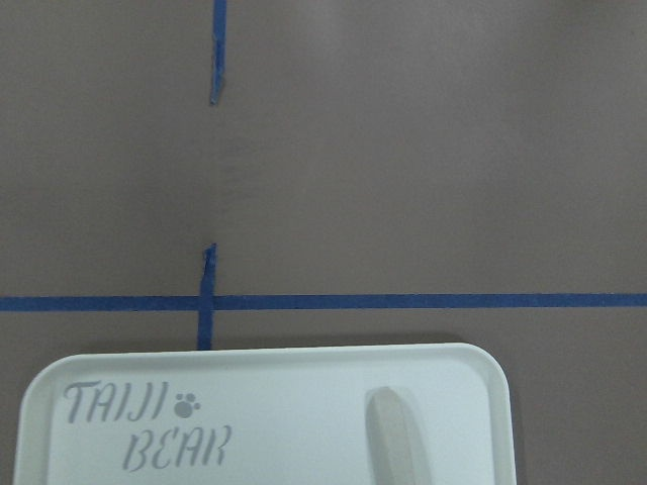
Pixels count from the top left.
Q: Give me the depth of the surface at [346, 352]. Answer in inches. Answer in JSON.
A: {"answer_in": 12.3}
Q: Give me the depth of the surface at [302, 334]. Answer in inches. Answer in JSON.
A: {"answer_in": 12.6}
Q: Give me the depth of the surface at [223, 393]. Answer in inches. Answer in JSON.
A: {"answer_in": 12.1}
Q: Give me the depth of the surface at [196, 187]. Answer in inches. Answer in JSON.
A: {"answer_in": 13.1}
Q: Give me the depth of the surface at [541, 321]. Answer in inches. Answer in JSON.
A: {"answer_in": 13.3}
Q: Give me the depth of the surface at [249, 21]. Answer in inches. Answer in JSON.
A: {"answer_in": 14.2}
